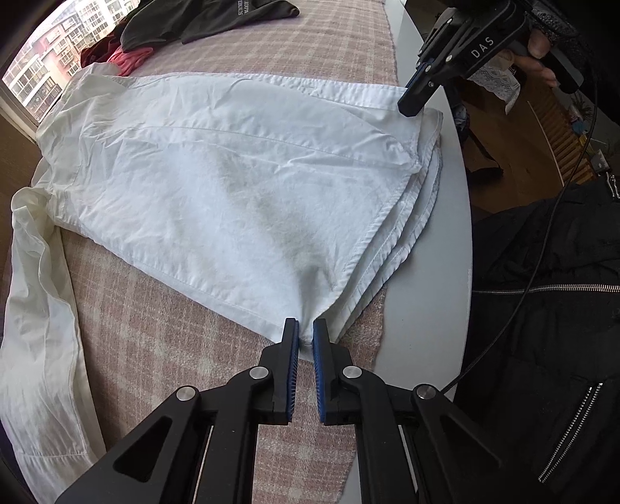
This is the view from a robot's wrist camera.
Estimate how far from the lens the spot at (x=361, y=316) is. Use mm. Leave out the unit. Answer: 146
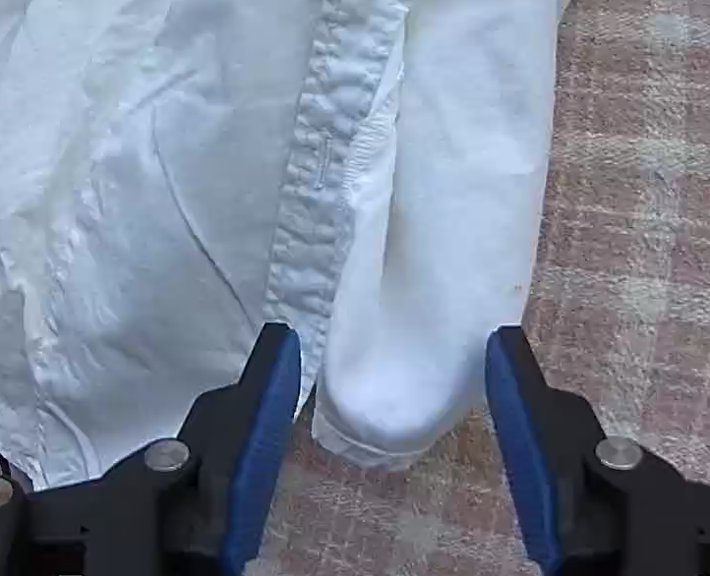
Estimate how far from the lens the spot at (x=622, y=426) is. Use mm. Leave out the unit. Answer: 132
